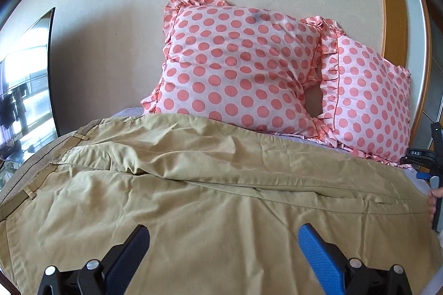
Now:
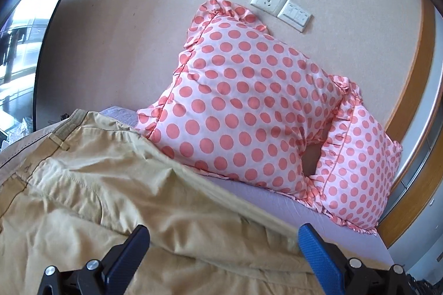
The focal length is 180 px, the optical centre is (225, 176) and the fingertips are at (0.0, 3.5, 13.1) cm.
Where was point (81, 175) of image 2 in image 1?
[96, 144]
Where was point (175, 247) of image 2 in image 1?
[164, 173]
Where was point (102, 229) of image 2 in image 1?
[110, 171]
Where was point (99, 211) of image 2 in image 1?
[108, 162]
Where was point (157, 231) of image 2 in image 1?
[148, 162]
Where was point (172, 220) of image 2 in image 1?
[162, 155]
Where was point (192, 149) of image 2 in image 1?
[187, 112]
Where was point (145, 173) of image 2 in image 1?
[149, 136]
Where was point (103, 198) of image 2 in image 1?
[111, 152]
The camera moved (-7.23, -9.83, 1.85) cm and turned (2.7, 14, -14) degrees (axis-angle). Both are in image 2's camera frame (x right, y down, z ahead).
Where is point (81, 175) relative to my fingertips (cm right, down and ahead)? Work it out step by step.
Same point in image 1: (96, 144)
Lens distortion: too large to triangulate
Estimated depth: about 16.6 cm
Right of the camera: about -17.3 cm
Down from the camera: about -0.2 cm
Offset = (right, down, depth) - fingertips = (-17.3, -0.2, 16.6) - (0.0, 3.5, 13.1) = (-17.3, -3.7, 3.5) cm
Between the fingers? no
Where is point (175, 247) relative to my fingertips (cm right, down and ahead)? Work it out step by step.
Same point in image 1: (164, 173)
Lens distortion: too large to triangulate
Estimated depth: about 18.2 cm
Right of the camera: about -5.5 cm
Down from the camera: about 7.8 cm
Offset = (right, down, depth) - fingertips = (-5.5, 7.8, 18.2) - (0.0, 3.5, 13.1) = (-5.5, 4.3, 5.1) cm
Between the fingers? no
